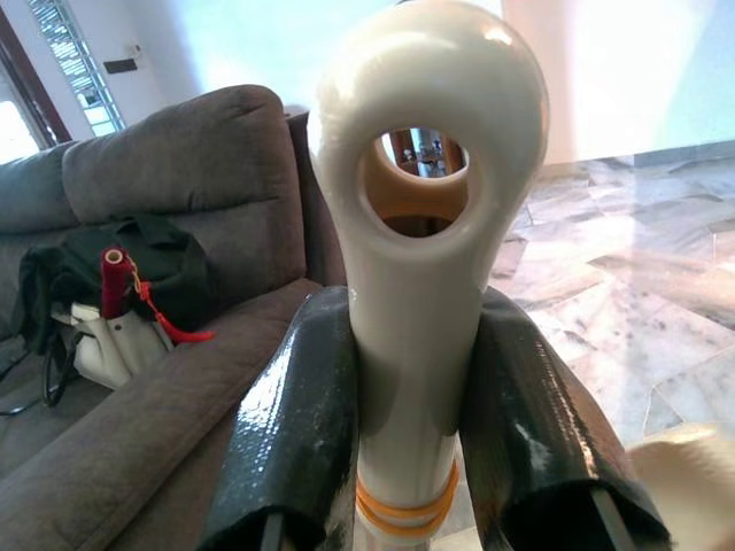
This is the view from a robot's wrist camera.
(1) Please tell me the depth of the spot at pixel <256, 242> as seen from the camera. Give it in meters.
Solution: 0.864m
(2) How far into the scene is the spot at pixel <642, 400>, counting from the camera? Give it in meters.
Solution: 1.053m
(3) How far away from the viewer does the spot at pixel <245, 146> sit? Give it in meters.
Solution: 0.853m
(4) Roughly how much farther back than the spot at pixel <394, 366> is the spot at pixel <46, 374>? Give it in meters.
Solution: 0.816m
(5) Is the spot at pixel <232, 136> further away from the camera than the spot at pixel <331, 333>? Write 1 for yes and 0 for no.
Solution: 1
